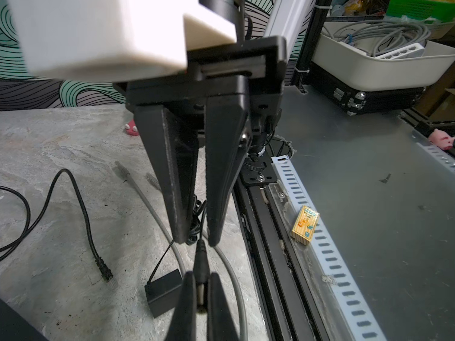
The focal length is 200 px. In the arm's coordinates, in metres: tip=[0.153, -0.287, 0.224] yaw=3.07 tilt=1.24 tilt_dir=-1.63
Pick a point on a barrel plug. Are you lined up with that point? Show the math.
Barrel plug: pixel (200, 273)
Spot straight below the gripper: below the image
Gap right in the image ≈ 0.002 m
Gap up in the image ≈ 0.003 m
Image right, in the arm's axes = (cos(yaw), sin(yaw)) = (cos(3.07), sin(3.07)) = (-0.997, 0.072)
Image up, in the arm's axes = (-sin(yaw), cos(yaw)) = (-0.072, -0.997)
Move = gap right · image right + gap up · image up = 0.002 · (-0.997, 0.072) + 0.003 · (-0.072, -0.997) = (-0.002, -0.003) m
Goal = tip + move = (0.153, -0.287) + (-0.002, -0.003) = (0.151, -0.290) m
Distance to move = √((-0.002)² + (-0.003)²) = 0.004 m
Lined up (within 0.02 m)? 0.004 < 0.02, so yes
